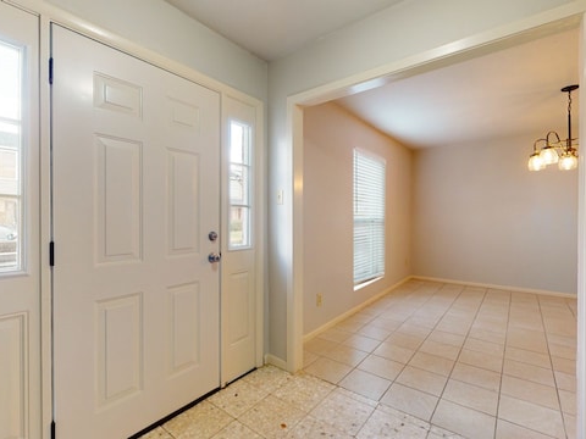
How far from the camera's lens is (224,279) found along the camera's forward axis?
2.07 m

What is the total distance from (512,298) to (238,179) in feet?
15.0

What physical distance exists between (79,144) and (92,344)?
38.6 inches

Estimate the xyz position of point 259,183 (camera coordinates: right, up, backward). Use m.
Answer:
(-0.27, 0.29, -2.32)

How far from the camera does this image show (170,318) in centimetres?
175

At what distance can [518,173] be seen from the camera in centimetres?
483

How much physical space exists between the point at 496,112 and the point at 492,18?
106 inches

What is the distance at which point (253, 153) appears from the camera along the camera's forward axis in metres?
2.29

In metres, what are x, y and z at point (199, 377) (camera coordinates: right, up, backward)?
(-0.62, -1.05, -1.91)

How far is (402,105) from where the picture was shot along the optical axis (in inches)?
133

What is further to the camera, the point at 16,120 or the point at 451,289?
the point at 451,289

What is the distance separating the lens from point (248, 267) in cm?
226

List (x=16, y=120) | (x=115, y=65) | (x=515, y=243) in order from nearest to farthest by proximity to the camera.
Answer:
(x=16, y=120)
(x=115, y=65)
(x=515, y=243)

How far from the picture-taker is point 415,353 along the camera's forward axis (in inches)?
105

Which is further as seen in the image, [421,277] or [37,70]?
[421,277]

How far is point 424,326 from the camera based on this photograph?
3.32m

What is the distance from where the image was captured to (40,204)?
4.11 feet

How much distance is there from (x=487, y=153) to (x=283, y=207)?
4.49 metres

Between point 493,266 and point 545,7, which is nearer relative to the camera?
point 545,7

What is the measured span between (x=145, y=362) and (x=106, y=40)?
1.74 meters

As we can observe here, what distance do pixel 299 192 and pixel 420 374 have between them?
5.64 ft

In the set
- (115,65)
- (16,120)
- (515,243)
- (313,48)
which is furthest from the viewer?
(515,243)

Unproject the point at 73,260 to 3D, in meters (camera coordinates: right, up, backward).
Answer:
(-1.04, -0.19, -1.35)
